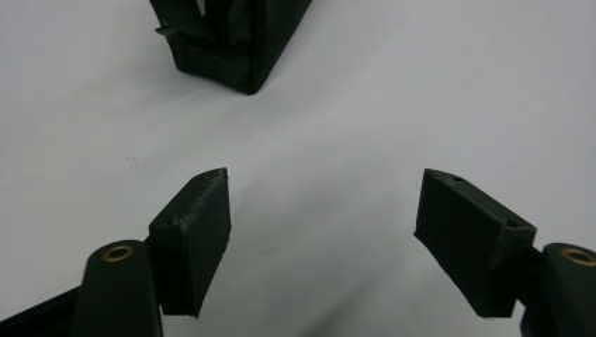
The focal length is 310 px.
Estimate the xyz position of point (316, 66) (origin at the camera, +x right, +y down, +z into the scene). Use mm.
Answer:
(13, -64, 192)

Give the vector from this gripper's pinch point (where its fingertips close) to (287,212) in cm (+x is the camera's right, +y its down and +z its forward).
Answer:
(-1.5, 1.4, 3.0)

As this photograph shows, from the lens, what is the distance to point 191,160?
15.7cm

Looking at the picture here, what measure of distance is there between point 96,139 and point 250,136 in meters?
0.084

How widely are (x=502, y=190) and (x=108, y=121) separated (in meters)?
0.211

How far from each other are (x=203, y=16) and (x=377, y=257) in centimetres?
13.4

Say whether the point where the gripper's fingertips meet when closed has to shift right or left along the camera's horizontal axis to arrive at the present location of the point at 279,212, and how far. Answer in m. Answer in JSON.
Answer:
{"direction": "left", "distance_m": 0.019}

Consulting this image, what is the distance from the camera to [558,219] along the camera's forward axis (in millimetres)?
141

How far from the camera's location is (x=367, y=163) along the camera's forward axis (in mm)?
156

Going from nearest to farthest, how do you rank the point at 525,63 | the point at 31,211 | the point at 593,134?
the point at 31,211, the point at 593,134, the point at 525,63

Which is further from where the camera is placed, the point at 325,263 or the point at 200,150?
the point at 200,150

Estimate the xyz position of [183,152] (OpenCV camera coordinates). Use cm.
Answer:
(-5.9, -0.8, 16.0)

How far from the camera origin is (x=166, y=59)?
195 mm

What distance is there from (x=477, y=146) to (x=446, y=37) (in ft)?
0.299

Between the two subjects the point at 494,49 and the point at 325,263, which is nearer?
the point at 325,263

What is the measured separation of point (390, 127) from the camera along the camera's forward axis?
0.168 m

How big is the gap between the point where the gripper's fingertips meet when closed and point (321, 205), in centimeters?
3.4

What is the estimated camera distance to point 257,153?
159 millimetres

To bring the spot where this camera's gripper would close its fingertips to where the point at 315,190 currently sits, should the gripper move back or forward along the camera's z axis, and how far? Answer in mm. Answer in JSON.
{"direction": "forward", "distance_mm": 36}

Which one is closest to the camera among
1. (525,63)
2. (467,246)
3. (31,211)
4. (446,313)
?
(467,246)

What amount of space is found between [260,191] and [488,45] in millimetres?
183

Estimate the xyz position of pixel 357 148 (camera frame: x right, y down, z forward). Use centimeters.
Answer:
(3.2, -1.0, 16.1)

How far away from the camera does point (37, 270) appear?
129 mm

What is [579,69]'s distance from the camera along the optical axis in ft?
0.631

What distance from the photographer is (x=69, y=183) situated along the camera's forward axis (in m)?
0.150

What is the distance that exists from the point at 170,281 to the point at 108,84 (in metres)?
0.162

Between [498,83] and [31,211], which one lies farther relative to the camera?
[498,83]
